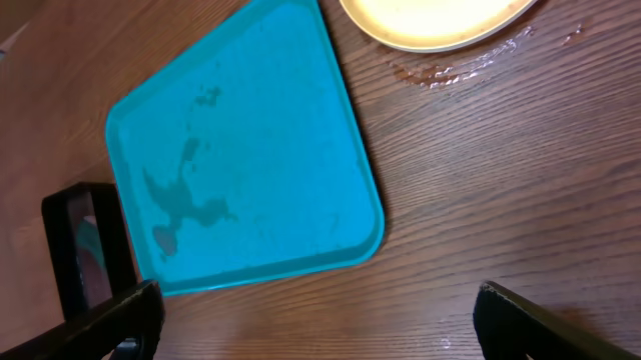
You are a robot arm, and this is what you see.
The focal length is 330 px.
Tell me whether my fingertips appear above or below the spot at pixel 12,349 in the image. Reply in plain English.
The fingertips appear above the spot at pixel 12,349 in the image.
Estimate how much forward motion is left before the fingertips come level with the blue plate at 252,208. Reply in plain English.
The axial distance from the jaws to the blue plate at 252,208 is 27.3 centimeters.
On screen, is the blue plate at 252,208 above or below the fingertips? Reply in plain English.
In the picture, the blue plate at 252,208 is above the fingertips.
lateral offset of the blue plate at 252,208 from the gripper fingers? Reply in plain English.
To line the gripper up with the blue plate at 252,208, it needs to move 8.1 centimeters to the left.
